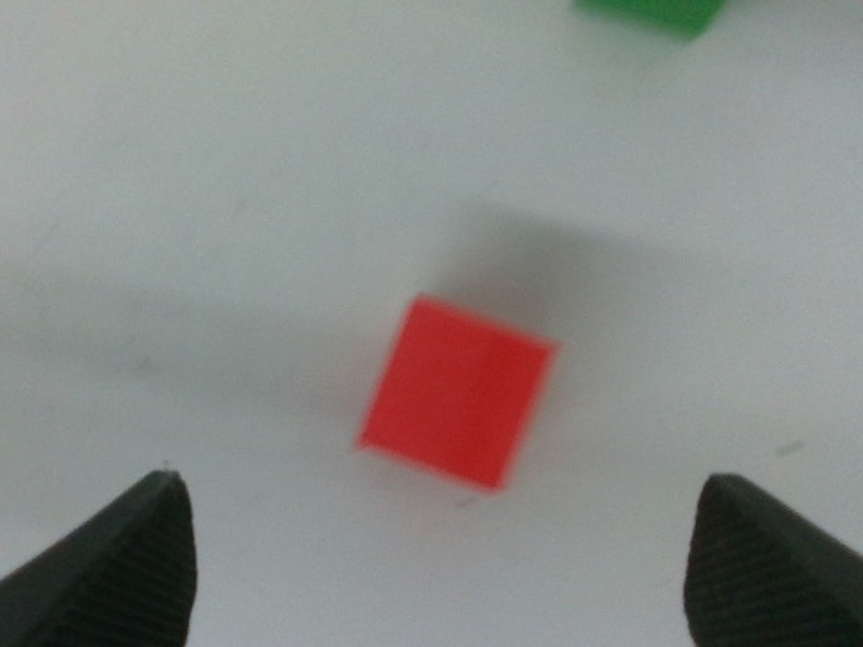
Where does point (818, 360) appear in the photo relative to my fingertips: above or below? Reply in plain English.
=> Point (818, 360) appears above the fingertips in the photo.
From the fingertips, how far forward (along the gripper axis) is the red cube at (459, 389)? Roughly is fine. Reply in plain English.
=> Counting only the direction the gripper points, the red cube at (459, 389) is ahead of the jaw tips by 4 in.
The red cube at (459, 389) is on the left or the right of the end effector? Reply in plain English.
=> The lateral correction needed for the red cube at (459, 389) is to the right.
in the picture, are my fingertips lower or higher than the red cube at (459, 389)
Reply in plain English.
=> In the picture, the fingertips appear lower than the red cube at (459, 389).
